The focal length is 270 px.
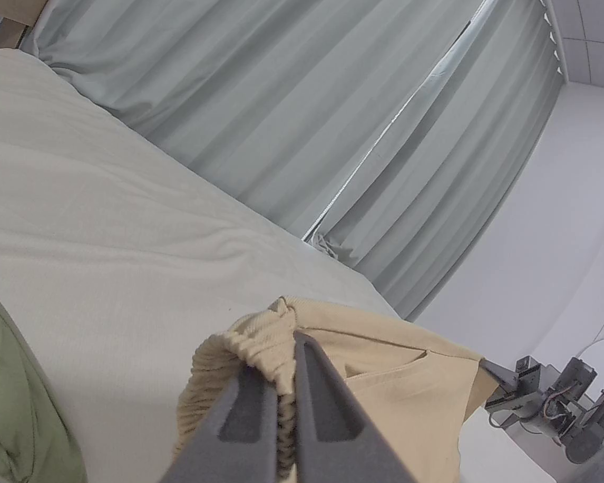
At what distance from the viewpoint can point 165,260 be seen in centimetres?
39.5

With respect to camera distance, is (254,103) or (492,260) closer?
(254,103)

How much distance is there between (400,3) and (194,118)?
1.049 m

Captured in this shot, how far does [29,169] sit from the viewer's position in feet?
0.879

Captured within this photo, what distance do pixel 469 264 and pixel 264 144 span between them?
1872 millimetres

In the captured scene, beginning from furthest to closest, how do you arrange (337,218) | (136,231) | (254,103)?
(337,218), (254,103), (136,231)

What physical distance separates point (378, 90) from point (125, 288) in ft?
4.029

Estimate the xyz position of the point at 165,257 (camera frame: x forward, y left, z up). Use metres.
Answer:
(0.403, 0.213, -0.029)

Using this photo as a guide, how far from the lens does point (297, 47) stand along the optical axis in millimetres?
874

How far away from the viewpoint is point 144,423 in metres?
0.189

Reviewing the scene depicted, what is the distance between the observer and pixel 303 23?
0.822m

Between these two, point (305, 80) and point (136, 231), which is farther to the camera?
point (305, 80)

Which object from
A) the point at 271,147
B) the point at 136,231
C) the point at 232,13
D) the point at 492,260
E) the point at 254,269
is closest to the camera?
the point at 136,231

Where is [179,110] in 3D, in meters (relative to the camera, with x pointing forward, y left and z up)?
(0.866, 0.451, 0.473)

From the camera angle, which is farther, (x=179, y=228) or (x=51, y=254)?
(x=179, y=228)

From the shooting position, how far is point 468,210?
176.5 cm

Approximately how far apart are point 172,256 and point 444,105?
147.2 cm

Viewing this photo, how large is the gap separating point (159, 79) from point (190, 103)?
0.484 feet

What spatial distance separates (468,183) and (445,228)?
342 millimetres

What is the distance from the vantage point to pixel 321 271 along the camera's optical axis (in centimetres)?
107.8

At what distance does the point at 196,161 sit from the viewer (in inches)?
38.63

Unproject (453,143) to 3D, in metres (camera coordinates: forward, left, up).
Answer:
(1.407, -0.889, 0.538)

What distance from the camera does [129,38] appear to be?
0.636 metres
